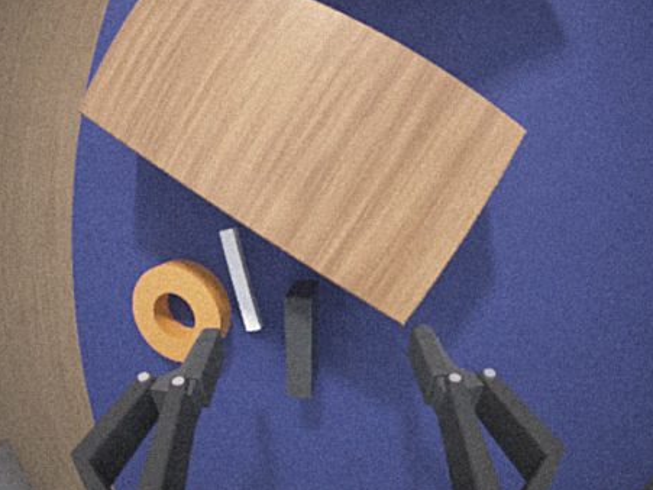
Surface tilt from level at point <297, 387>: 0°
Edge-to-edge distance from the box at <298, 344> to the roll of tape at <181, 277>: 1.7 in
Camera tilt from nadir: 11°
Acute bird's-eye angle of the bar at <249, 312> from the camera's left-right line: 77°
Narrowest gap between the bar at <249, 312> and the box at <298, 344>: 0.9 in
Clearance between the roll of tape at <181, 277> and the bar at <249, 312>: 0.4 in
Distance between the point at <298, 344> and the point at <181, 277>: 3.2 in
